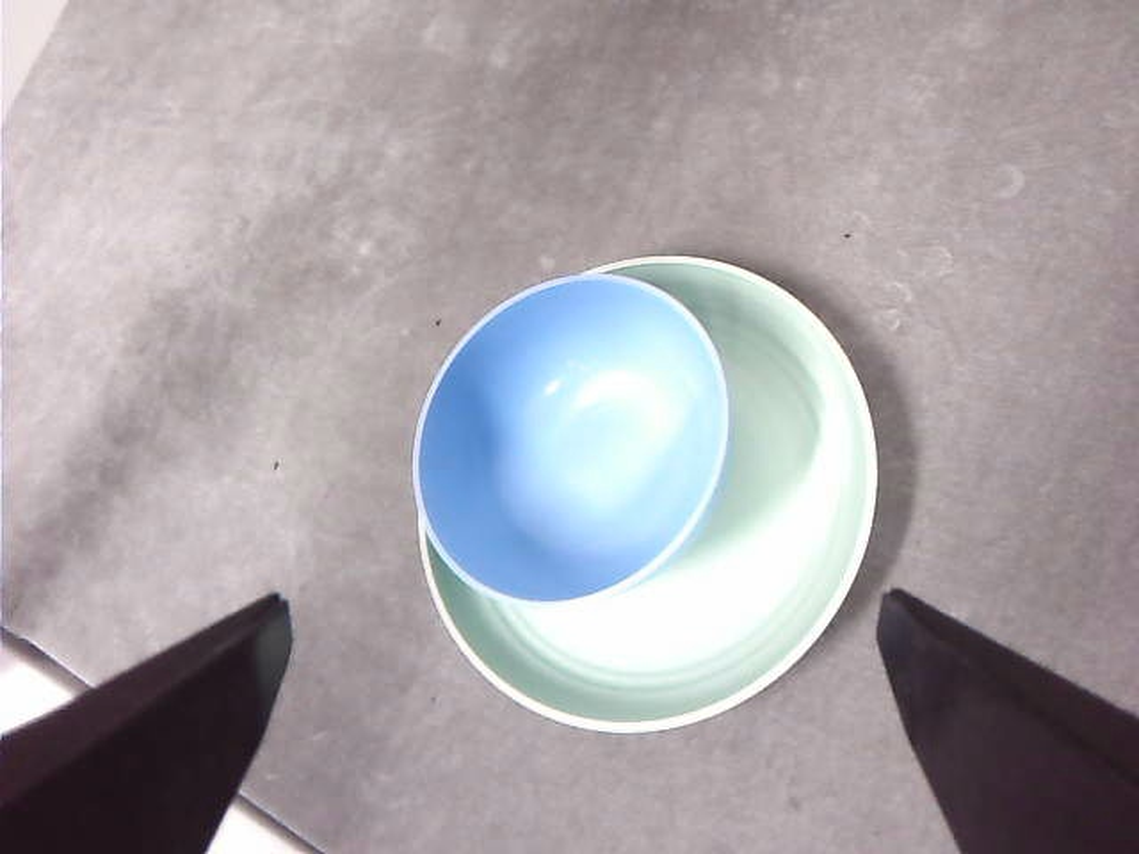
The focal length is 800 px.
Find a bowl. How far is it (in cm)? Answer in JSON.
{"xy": [572, 436], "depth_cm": 37.3}
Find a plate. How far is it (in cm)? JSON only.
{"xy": [783, 588], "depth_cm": 31.3}
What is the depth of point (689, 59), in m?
0.415
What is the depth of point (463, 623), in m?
0.349
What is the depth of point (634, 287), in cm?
32.1
